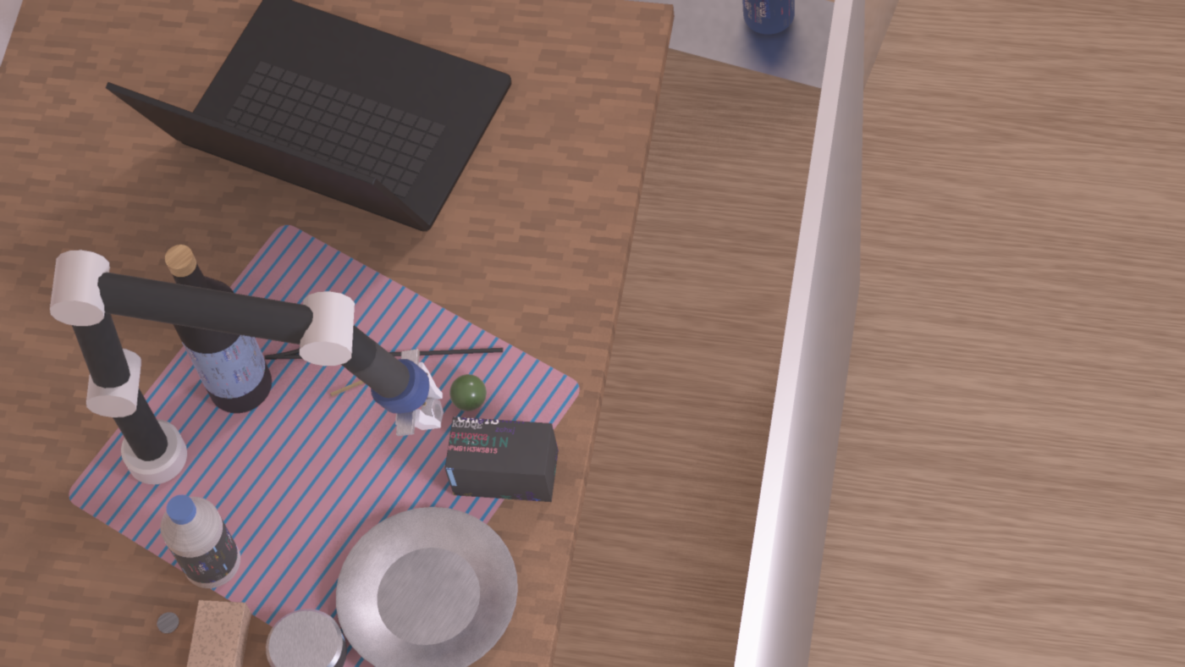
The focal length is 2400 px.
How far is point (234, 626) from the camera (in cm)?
264.3
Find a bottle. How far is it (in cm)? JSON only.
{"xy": [220, 354], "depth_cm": 267.8}
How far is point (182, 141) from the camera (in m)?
2.979
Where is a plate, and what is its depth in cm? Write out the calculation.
Pixel: (427, 590)
Endpoints: (337, 587), (516, 587)
Span in pixels = 516 - 337 = 179 px
Real span ≈ 20.1 cm
Distance from the camera = focal length × real span / span in pixels = 2400 × 20.1 / 179 = 269.5 cm
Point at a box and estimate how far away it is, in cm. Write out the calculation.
Pixel: (502, 459)
Endpoints: (447, 455), (556, 463)
Span in pixels = √((556 - 447)² + (463 - 455)²) = 109 px
Real span ≈ 12.2 cm
Distance from the camera = focal length × real span / span in pixels = 2400 × 12.2 / 109 = 268.6 cm
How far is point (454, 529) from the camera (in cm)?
269.7
